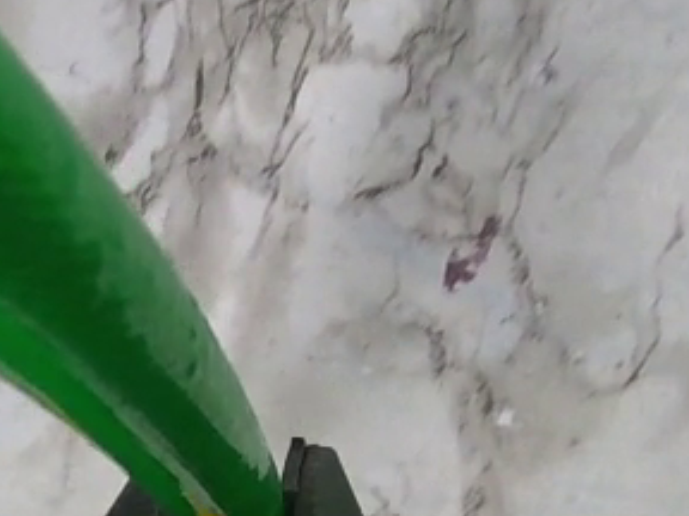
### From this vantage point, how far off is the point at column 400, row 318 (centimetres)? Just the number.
28.3

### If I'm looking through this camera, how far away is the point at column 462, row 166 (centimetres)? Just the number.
28.1

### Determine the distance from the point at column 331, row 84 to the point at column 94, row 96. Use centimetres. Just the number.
7.0

